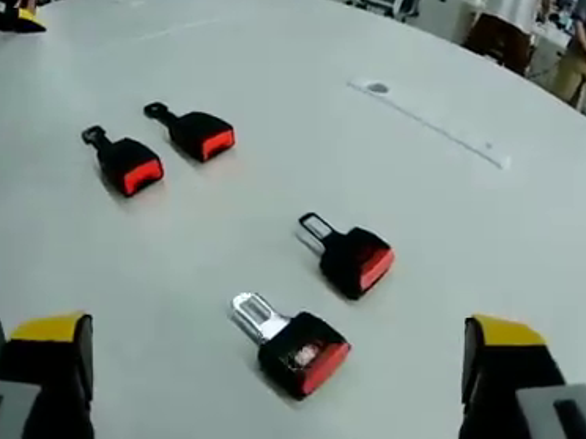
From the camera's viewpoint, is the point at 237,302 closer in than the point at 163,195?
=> Yes.
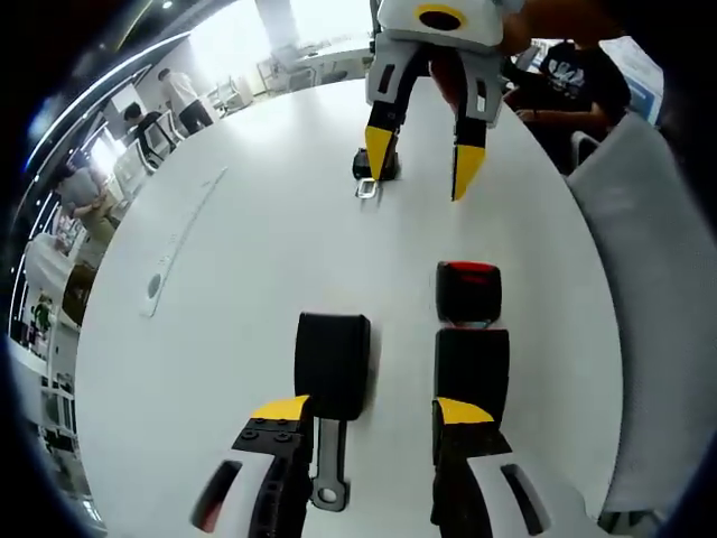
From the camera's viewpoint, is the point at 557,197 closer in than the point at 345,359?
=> No.
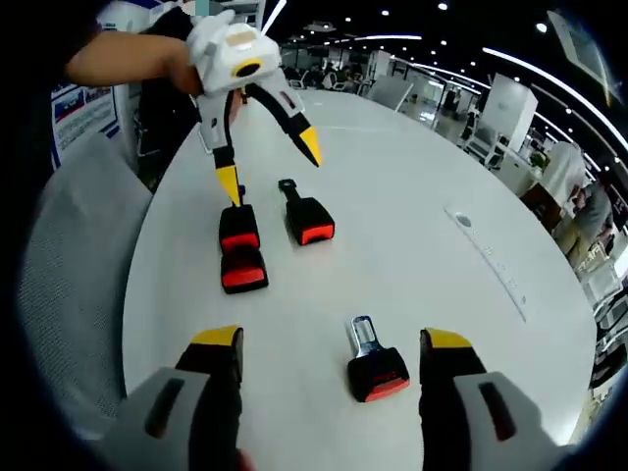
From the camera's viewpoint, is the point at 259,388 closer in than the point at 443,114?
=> Yes.
